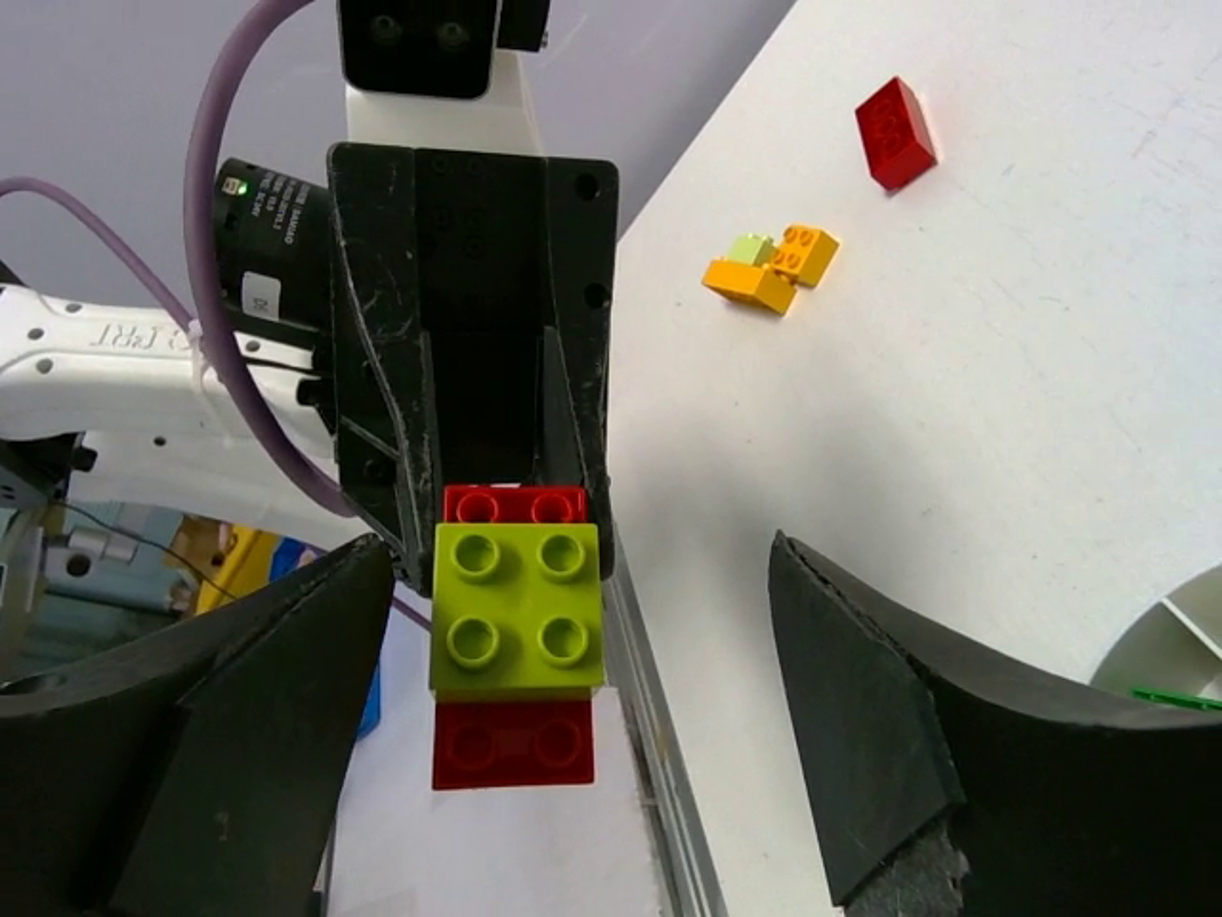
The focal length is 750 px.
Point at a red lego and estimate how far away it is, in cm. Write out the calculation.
Position in the image: (510, 744)
Opposite edges: (435, 747), (593, 742)
Apparent size = sqrt((593 - 435)^2 + (747 - 742)^2) = 158 px
Actual size: about 3.0 cm
Distance = focal length * actual size / apparent size = 750 * 3.0 / 158 = 14.2 cm
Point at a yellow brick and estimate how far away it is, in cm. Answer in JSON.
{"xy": [749, 285], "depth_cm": 49.2}
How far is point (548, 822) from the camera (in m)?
0.522
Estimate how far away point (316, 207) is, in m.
0.275
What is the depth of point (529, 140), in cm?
22.7
